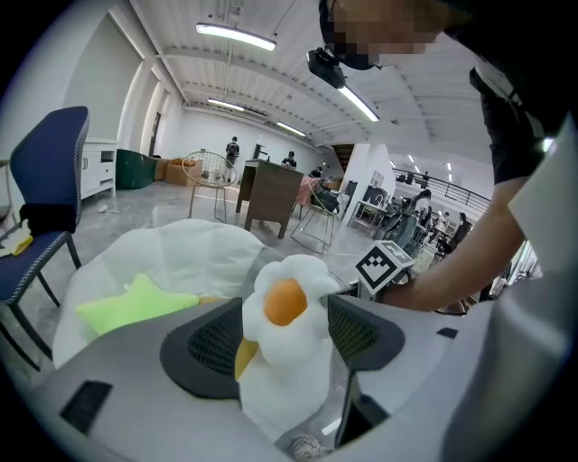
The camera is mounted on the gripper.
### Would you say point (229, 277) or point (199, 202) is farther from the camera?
point (199, 202)

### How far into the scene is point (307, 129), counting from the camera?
4.19 metres

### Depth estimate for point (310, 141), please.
4.65 metres

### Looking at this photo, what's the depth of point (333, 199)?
1.52 metres

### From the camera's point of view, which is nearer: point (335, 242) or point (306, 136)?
point (335, 242)

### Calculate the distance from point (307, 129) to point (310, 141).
0.52 metres

